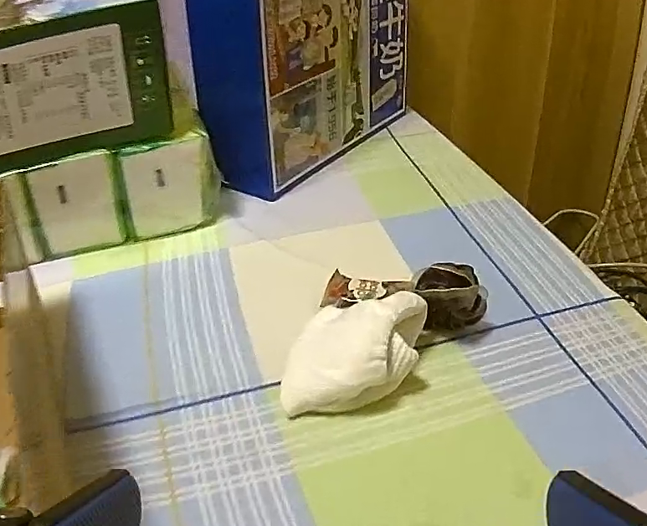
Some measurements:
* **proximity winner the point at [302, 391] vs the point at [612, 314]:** point at [302, 391]
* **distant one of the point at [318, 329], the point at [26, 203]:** point at [26, 203]
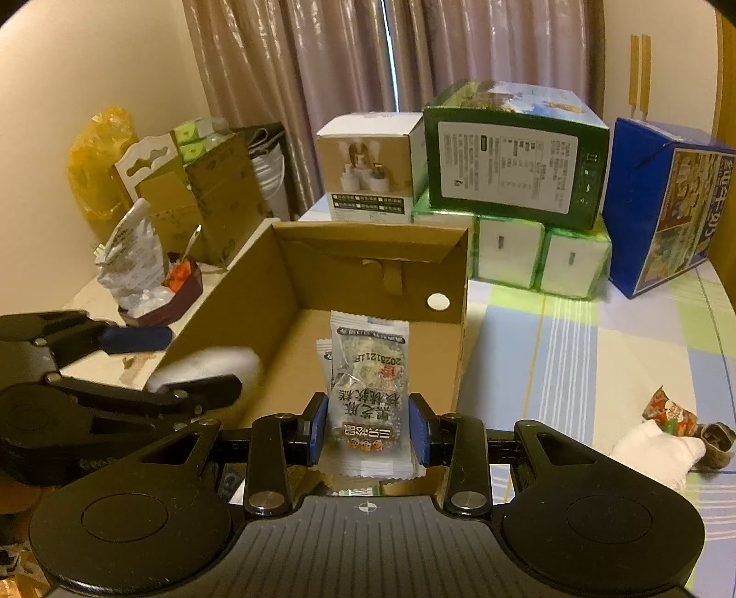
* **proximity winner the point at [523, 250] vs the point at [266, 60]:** point at [523, 250]
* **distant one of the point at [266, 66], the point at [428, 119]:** point at [266, 66]
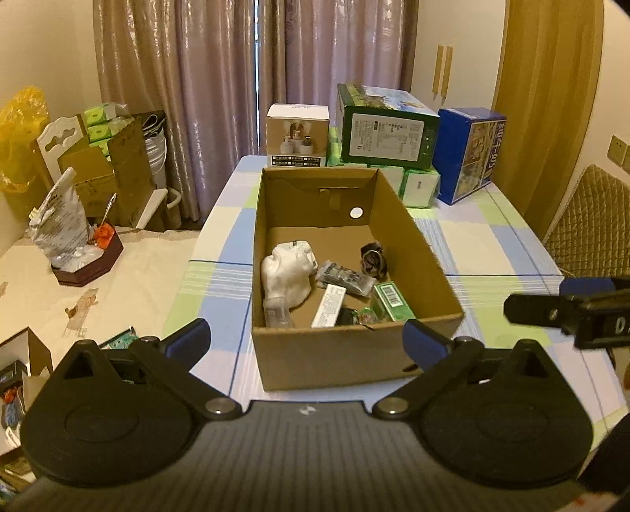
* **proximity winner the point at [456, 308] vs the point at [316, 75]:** point at [456, 308]
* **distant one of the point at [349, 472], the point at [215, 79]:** point at [215, 79]
